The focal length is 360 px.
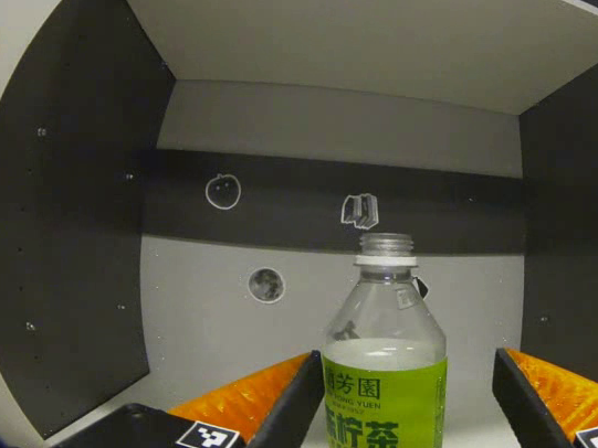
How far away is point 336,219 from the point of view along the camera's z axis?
378 mm

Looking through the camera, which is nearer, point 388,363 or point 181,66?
point 388,363

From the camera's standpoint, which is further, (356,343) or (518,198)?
(518,198)

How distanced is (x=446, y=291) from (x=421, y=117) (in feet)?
0.775

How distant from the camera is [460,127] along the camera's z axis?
37.9cm

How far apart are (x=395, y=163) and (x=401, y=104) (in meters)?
0.087

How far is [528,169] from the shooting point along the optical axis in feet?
1.193

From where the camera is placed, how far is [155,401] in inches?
13.55

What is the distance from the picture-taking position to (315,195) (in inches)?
15.01

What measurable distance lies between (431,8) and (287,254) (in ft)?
1.006

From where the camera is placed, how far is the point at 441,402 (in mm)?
140

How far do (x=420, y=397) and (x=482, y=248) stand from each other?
0.289 meters

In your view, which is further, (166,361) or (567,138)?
(166,361)

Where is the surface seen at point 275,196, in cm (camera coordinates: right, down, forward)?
(-2.6, -3.3, 38.4)

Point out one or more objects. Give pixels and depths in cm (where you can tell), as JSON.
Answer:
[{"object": "bottle", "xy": [385, 415], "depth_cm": 13.1}, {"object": "cabinet", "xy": [72, 238]}]

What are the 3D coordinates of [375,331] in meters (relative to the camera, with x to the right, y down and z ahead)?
(0.030, 0.052, 0.142)

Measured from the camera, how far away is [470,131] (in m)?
0.379

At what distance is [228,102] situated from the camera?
0.399 meters
